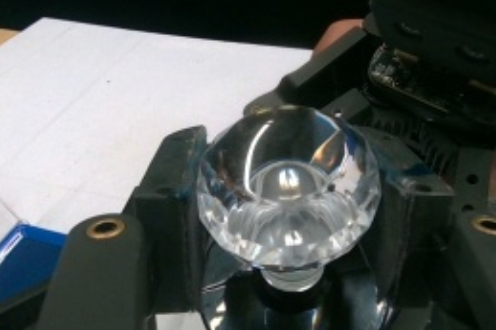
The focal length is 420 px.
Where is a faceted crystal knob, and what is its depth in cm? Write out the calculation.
Pixel: (288, 185)
Opposite edges: (228, 248), (349, 127)
Size in pixels = √((349 - 228)² + (248 - 127)²) = 171 px
Physical size ≈ 3.4 cm
Distance from the camera = focal length · physical size / size in pixels = 420 · 3.4 / 171 = 8.4 cm
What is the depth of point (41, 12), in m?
1.07
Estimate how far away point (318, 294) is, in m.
0.10
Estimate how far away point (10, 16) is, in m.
1.13
